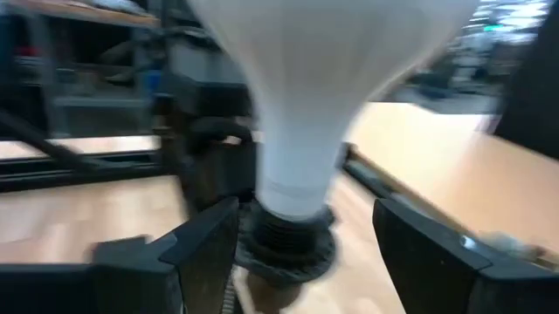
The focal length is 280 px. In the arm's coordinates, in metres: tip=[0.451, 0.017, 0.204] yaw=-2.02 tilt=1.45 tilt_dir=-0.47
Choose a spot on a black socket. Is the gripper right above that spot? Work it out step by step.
Black socket: pixel (284, 249)
Where the gripper would land: (296, 260)
Error right in the picture ≈ -0.005 m
Error up in the picture ≈ 0.004 m
Picture right, in the arm's axes = (cos(yaw), sin(yaw)) = (cos(-2.02), sin(-2.02)) = (-0.434, -0.901)
Picture up, in the arm's axes = (-sin(yaw), cos(yaw)) = (0.901, -0.434)
Move = error right × picture right + error up × picture up = -0.005 × (-0.434, -0.901) + 0.004 × (0.901, -0.434) = (0.006, 0.003) m
Target = tip + move = (0.451, 0.017) + (0.006, 0.003) = (0.457, 0.020) m
Distance to move = √(0.006² + 0.003²) = 0.007 m
Lined up (within 0.02 m)? 0.007 < 0.02, so yes
